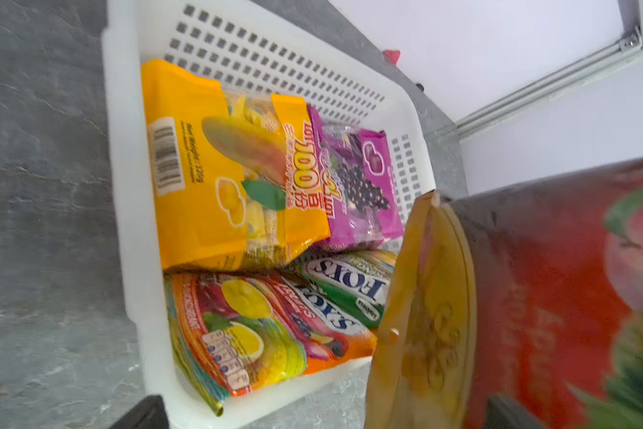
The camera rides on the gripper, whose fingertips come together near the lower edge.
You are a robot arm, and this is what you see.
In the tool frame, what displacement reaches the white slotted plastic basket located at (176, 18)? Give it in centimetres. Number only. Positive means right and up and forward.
[-10.1, 10.7, 20.3]

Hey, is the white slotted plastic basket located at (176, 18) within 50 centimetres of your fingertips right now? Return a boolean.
True

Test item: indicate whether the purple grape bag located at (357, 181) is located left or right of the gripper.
right

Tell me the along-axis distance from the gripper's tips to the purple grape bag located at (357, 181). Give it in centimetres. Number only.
29.2

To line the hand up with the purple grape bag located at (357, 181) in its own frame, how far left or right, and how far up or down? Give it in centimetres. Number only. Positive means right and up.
[4.2, -3.7]

